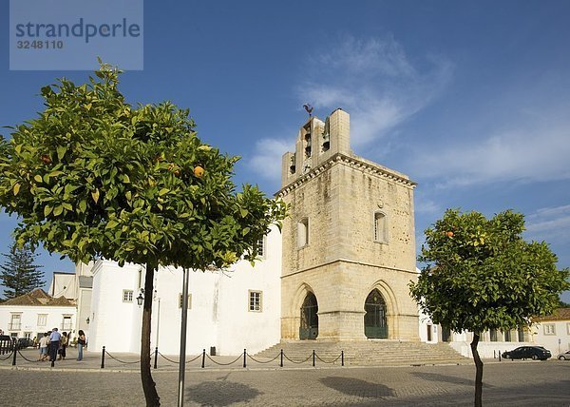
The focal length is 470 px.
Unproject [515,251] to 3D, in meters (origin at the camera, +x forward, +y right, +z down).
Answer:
(8.62, 4.25, 0.88)

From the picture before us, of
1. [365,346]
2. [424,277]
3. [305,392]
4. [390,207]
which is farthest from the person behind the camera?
[390,207]

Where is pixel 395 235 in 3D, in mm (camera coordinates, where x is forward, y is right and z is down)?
(27906, 6606, 1900)

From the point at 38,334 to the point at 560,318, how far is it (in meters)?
47.8

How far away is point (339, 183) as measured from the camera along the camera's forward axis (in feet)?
84.9

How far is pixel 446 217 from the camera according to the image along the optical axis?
31.0ft

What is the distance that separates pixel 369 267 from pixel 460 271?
17.3 metres

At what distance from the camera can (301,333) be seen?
27562 millimetres

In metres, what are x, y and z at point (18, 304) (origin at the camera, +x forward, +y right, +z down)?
(46.94, -26.75, 10.16)

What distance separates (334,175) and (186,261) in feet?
68.7

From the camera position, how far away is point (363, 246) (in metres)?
26.0

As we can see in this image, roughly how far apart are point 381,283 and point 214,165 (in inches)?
875

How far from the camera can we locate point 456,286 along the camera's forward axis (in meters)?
8.70

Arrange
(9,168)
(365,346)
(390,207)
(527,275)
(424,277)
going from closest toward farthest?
(9,168)
(527,275)
(424,277)
(365,346)
(390,207)

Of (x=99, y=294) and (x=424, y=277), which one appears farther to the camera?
(x=99, y=294)

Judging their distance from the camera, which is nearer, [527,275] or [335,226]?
[527,275]

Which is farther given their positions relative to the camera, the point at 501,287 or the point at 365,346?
the point at 365,346

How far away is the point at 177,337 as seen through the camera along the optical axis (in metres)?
25.7

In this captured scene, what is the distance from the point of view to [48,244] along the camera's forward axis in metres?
5.11

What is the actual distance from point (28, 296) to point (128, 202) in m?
52.4

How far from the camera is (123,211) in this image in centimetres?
484

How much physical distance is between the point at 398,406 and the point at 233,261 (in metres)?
6.17

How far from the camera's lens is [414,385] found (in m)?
13.7
